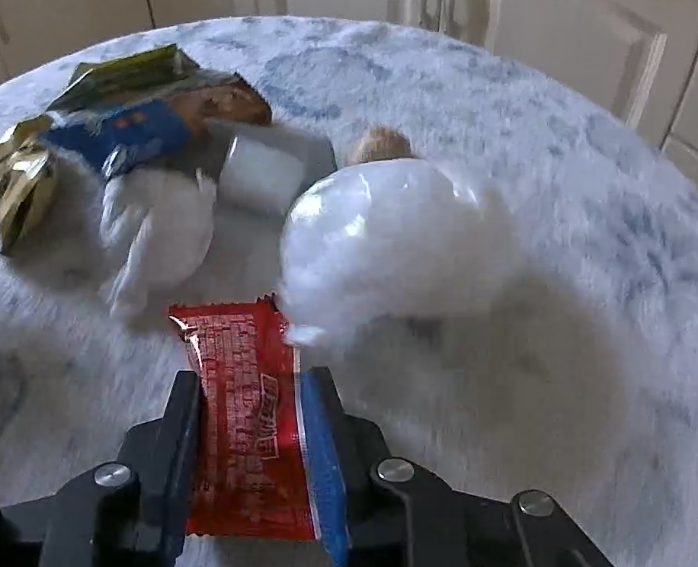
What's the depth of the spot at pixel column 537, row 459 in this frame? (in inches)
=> 4.8 inches
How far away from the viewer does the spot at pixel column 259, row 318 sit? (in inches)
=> 4.9 inches
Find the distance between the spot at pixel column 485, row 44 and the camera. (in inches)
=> 25.9 inches
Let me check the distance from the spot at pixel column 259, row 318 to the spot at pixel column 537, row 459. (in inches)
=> 3.5 inches
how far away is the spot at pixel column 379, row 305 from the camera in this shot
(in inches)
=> 5.2 inches
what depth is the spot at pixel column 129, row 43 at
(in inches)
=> 10.7 inches
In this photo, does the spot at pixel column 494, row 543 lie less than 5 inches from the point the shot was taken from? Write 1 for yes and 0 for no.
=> 1
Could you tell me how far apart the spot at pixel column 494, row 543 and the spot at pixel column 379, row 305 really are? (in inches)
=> 2.9 inches
